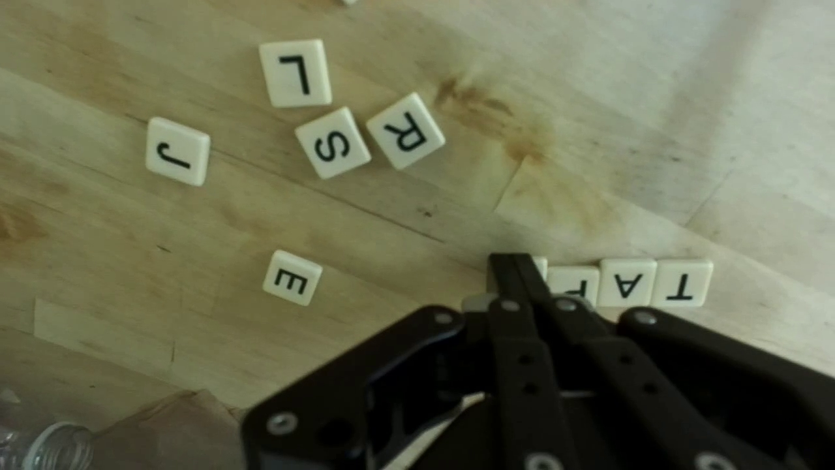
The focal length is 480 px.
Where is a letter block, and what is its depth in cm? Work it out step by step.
Pixel: (294, 273)
Edge pixels: (268, 268), (315, 287)
Size in pixels = √((315 - 268)² + (287 - 268)²) = 51 px
True size ≈ 1.9 cm
Depth = focal length · true size / size in pixels = 480 · 1.9 / 51 = 17.9 cm
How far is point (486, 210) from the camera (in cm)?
16.5
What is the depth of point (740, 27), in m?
0.132
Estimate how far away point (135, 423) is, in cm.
22.9
